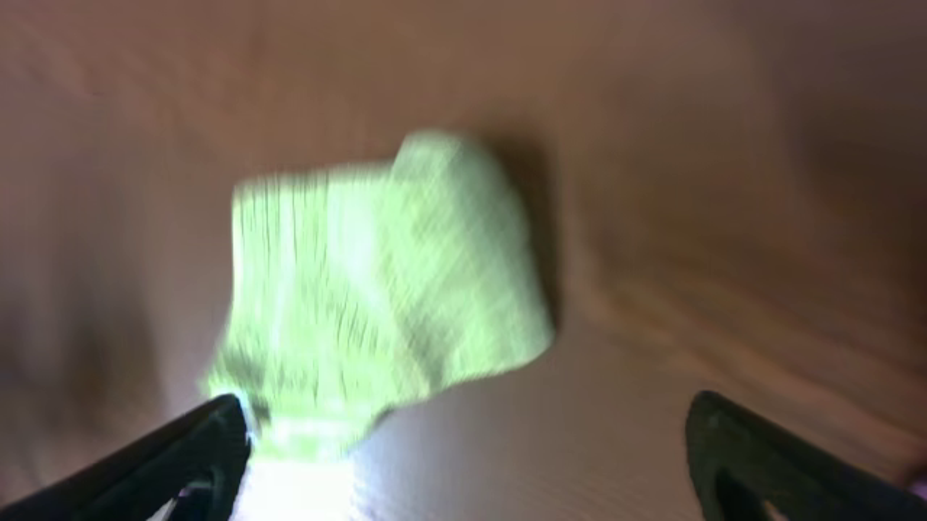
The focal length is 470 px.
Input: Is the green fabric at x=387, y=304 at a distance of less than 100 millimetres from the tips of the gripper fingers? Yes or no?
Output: No
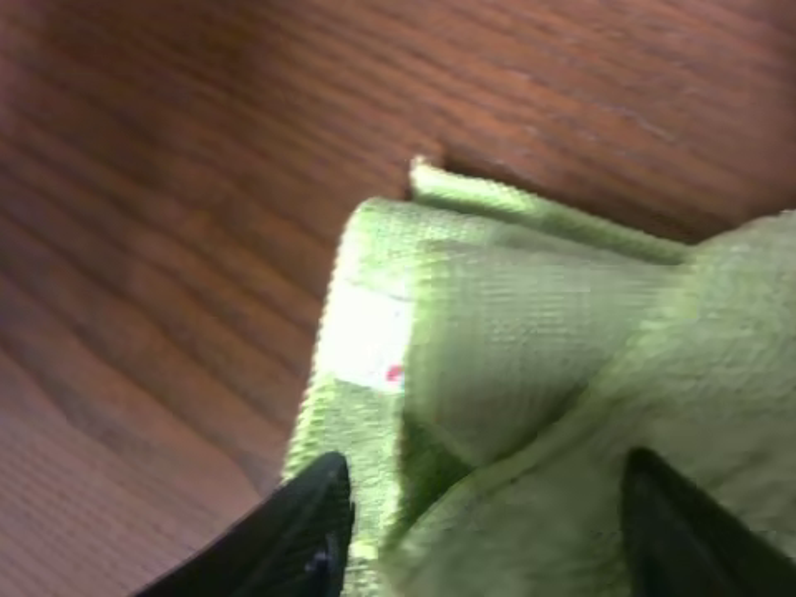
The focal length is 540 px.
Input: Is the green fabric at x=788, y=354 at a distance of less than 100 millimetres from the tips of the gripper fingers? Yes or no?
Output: Yes
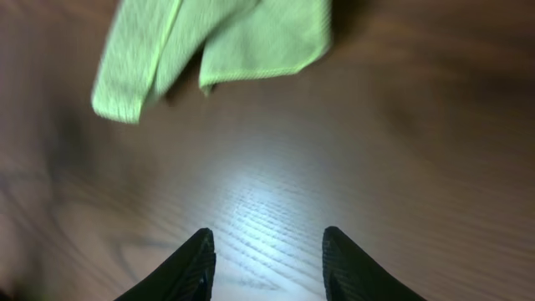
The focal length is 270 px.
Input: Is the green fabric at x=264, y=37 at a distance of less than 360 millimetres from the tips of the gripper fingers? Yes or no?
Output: Yes
